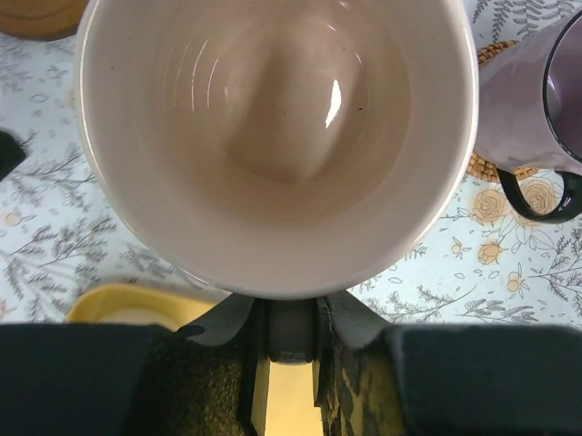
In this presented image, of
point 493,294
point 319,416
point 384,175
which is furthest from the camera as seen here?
point 493,294

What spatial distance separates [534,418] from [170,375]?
3.2cm

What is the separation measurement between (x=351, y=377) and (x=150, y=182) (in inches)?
2.58

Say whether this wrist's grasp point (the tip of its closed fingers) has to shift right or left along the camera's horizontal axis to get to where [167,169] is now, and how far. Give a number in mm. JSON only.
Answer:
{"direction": "left", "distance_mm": 33}

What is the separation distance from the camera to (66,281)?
10.13 inches

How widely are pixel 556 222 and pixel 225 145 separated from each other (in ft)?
0.67

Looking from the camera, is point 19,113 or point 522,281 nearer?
point 19,113

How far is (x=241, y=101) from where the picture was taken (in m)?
0.13

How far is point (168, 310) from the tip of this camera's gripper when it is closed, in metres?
0.16

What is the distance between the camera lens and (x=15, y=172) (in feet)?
0.80

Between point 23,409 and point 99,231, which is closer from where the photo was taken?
point 23,409

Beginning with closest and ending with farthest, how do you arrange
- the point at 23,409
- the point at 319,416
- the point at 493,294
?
the point at 23,409 → the point at 319,416 → the point at 493,294

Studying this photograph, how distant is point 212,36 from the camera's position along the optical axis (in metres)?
0.11

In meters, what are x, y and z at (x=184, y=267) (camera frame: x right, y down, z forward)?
(-0.026, 0.011, 0.084)

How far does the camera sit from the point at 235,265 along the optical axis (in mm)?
89

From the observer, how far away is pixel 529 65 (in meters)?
0.19

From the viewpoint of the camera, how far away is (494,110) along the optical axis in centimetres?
22.1

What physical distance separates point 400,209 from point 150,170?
63 mm

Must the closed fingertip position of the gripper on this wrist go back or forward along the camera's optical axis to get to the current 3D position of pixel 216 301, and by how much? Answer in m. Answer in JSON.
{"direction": "forward", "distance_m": 0.122}

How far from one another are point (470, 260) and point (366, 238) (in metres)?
0.24

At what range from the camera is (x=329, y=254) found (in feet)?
0.30

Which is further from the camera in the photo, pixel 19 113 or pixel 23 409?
pixel 19 113

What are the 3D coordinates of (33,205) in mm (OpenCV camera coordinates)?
(-184, -12, 247)

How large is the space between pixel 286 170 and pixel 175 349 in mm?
102

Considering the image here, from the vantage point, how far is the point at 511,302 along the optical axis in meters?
0.30

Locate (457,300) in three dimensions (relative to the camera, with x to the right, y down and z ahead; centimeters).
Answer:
(13.7, 6.5, 29.6)

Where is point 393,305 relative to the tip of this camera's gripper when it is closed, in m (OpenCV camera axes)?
(0.081, 0.050, 0.141)
